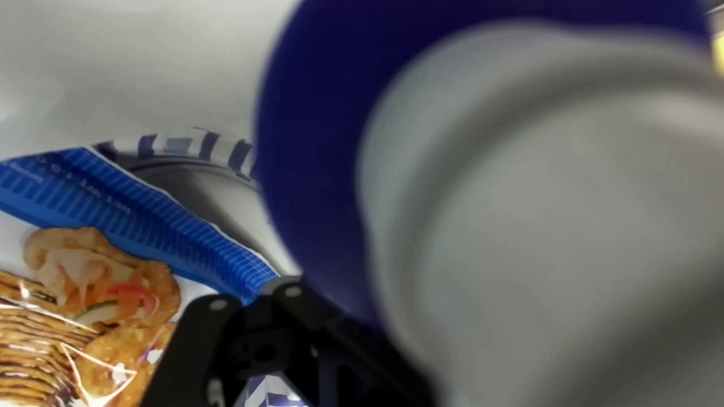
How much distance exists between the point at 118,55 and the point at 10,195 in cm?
5.7

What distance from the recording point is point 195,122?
0.424ft

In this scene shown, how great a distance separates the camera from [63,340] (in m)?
0.141

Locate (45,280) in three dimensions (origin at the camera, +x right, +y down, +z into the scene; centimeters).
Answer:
(-10.2, 2.4, 13.3)

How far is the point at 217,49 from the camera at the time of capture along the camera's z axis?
0.145 metres

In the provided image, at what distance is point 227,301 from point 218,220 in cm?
8.9

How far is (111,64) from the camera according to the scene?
11.6 cm

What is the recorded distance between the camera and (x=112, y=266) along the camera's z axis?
5.77 inches

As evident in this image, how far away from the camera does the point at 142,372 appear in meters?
0.153

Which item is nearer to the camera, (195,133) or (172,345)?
(172,345)

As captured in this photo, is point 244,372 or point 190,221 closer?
point 244,372

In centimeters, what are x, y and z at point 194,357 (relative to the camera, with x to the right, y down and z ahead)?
(-3.7, 3.3, 8.9)

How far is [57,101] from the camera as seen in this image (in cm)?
10.8

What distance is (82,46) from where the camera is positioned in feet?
0.371

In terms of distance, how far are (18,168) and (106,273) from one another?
1.66 inches

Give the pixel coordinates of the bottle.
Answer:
[317, 141]

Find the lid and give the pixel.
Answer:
[542, 225]

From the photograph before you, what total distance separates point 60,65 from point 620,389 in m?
0.148

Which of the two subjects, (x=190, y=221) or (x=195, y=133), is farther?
(x=190, y=221)
